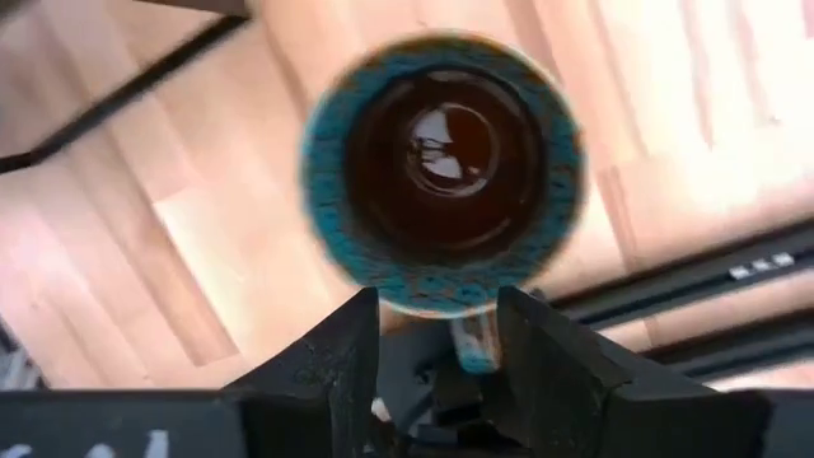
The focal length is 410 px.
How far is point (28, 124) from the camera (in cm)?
28.7
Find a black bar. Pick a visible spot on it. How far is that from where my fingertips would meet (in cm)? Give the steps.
Where the fingertips would meet: at (444, 300), depth ≈ 10.9 cm
Black bar: at (719, 271), depth ≈ 23.5 cm
Ahead = object depth - fingertip depth = 23.5 - 10.9 = 12.6 cm
Right of the fingertips ≈ 17.1 cm
Down from the fingertips ≈ 0.5 cm
Total distance = √(ahead² + right² + down²) = √(12.6² + 17.1² + 0.5²) = 21.2 cm
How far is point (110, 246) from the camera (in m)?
0.306
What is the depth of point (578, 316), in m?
0.252
